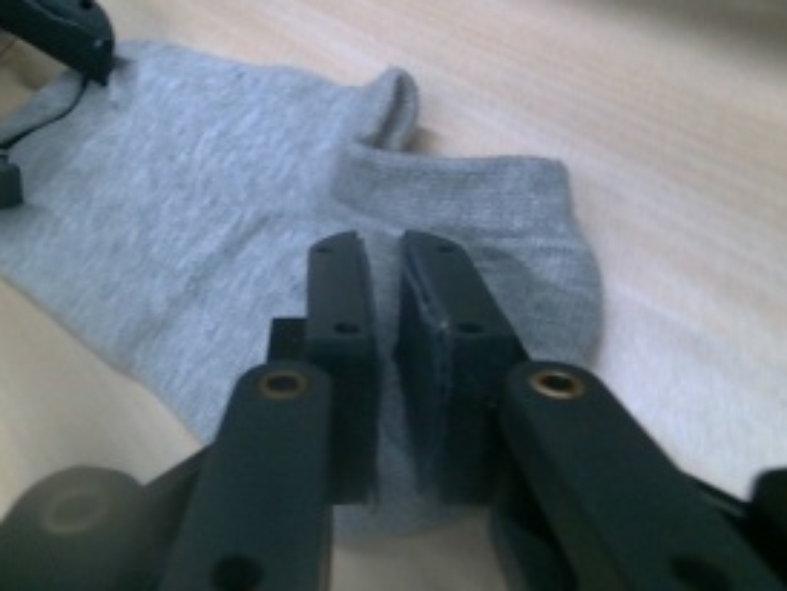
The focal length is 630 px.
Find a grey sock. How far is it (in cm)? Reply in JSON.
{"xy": [213, 162], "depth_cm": 12.9}
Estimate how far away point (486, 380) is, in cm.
7.2
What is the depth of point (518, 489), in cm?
6.7
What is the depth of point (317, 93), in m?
0.13
